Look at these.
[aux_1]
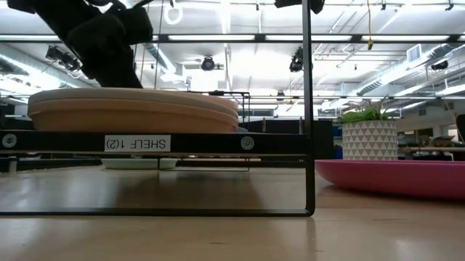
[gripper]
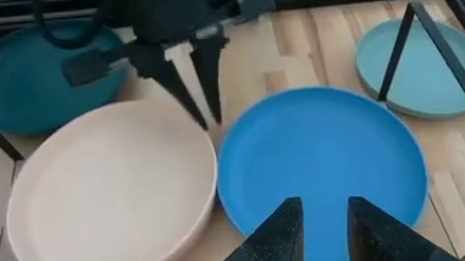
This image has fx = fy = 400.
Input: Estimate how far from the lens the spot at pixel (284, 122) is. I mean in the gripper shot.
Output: approx. 16.2 inches
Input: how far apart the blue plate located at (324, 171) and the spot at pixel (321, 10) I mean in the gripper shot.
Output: approx. 13.5 inches
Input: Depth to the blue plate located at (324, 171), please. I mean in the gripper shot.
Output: approx. 14.8 inches
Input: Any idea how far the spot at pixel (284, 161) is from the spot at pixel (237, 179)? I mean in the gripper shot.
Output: approx. 2.0 inches
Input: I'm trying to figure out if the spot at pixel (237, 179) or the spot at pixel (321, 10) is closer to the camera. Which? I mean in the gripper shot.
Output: the spot at pixel (237, 179)
